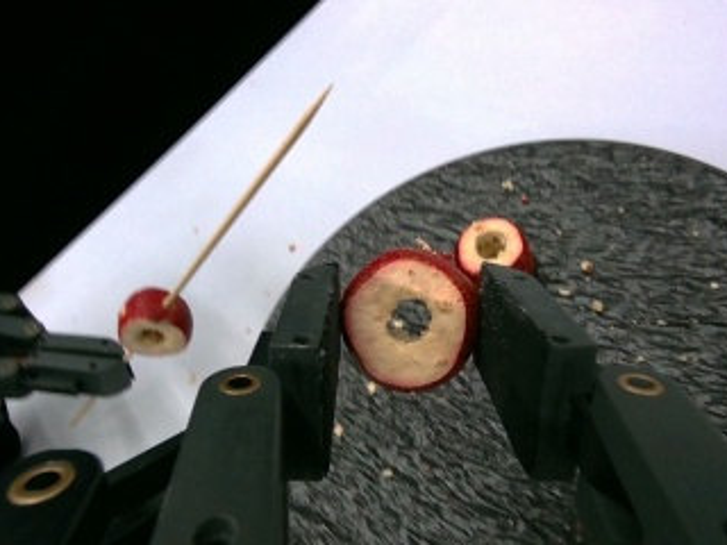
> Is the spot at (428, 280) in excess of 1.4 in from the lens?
Yep.
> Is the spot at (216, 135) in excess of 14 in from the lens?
Yep.
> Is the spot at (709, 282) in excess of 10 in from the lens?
Nope.
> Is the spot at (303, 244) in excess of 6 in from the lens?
Yep.
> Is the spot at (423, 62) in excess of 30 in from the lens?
Nope.
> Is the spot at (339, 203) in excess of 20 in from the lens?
Nope.
